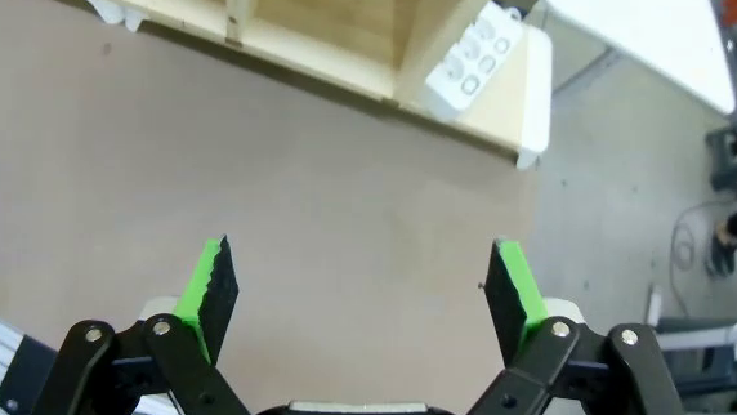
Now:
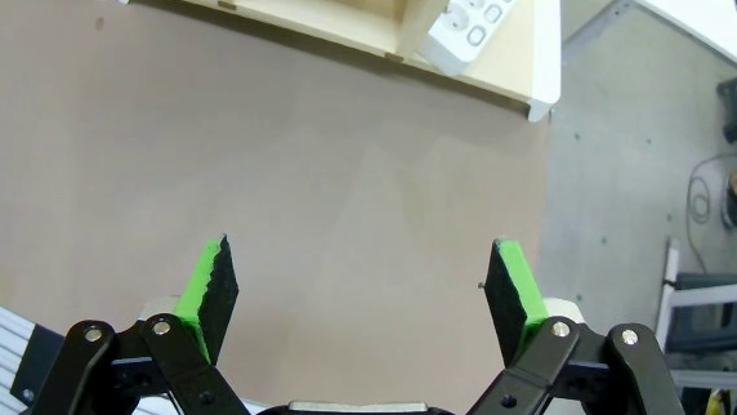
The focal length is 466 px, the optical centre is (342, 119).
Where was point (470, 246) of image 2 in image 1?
[455, 286]
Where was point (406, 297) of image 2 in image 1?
[391, 332]
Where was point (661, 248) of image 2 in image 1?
[643, 293]
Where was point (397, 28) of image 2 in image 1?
[395, 75]
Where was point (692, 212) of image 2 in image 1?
[676, 258]
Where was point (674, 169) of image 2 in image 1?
[659, 217]
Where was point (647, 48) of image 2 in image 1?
[636, 98]
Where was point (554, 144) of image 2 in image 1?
[540, 191]
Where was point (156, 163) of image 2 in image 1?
[156, 189]
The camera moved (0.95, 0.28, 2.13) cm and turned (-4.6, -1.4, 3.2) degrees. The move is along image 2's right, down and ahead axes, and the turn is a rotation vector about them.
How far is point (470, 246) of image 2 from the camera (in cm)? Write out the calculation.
In image 1: (455, 286)
Lens distortion: too large to triangulate
Estimated depth ≈ 51.1 cm
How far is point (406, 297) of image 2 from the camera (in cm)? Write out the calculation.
In image 1: (391, 332)
Lens distortion: too large to triangulate
Estimated depth ≈ 48.0 cm
